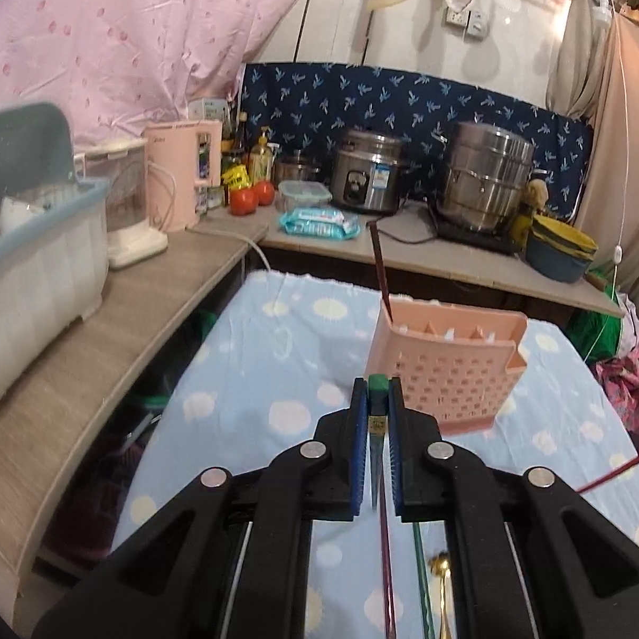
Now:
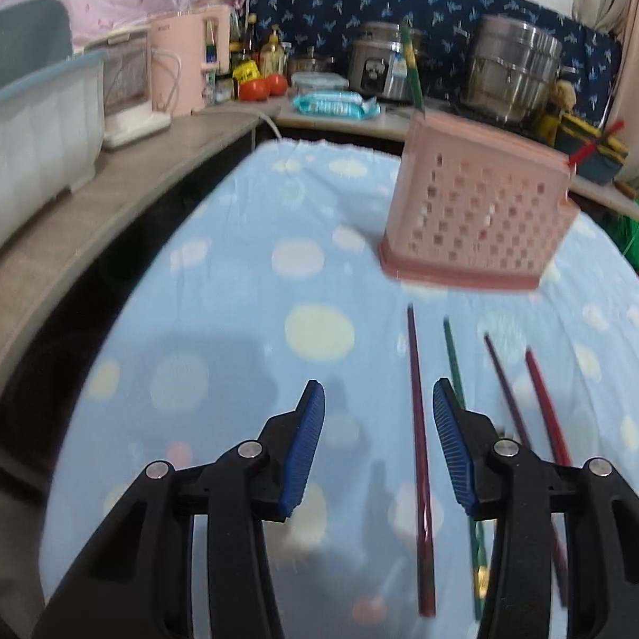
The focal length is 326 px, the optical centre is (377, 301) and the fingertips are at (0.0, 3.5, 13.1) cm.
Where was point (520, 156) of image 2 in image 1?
[468, 344]
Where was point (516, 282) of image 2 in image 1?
[472, 425]
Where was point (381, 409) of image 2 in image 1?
[357, 539]
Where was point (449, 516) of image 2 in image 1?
[407, 608]
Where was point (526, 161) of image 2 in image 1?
[474, 347]
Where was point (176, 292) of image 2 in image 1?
[193, 443]
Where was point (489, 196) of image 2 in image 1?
[444, 375]
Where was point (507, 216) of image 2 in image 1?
[460, 386]
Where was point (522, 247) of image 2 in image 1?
[475, 402]
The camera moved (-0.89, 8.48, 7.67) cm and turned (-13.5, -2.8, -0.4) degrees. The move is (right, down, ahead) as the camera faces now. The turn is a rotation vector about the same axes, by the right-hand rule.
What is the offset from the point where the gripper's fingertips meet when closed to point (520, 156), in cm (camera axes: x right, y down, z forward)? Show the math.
In image 1: (468, 344)
Lens distortion: too large to triangulate
Depth by eye: about 21.7 cm
Right of the camera: about 11.1 cm
Down from the camera: about -11.3 cm
Offset = (right, down, depth) - fingertips = (11.1, -11.3, 21.7) - (0.0, 3.5, 13.1) = (11.1, -14.8, 8.6) cm
Would the fingertips close on that exact spot? no
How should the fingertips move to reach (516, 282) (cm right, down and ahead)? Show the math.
In image 1: (472, 425)
Lens distortion: too large to triangulate
Depth by eye: about 32.1 cm
Right of the camera: about 14.7 cm
Down from the camera: about -2.0 cm
Offset = (right, down, depth) - fingertips = (14.7, -2.0, 32.1) - (0.0, 3.5, 13.1) = (14.7, -5.5, 19.0) cm
Would the fingertips close on that exact spot? no
